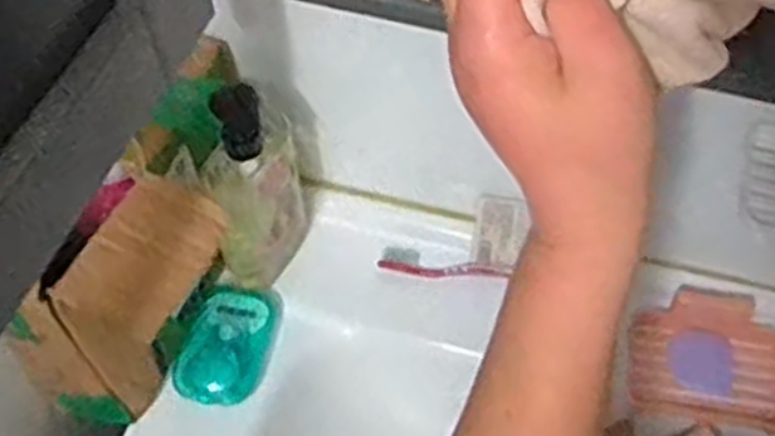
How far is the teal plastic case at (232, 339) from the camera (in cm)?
74.8
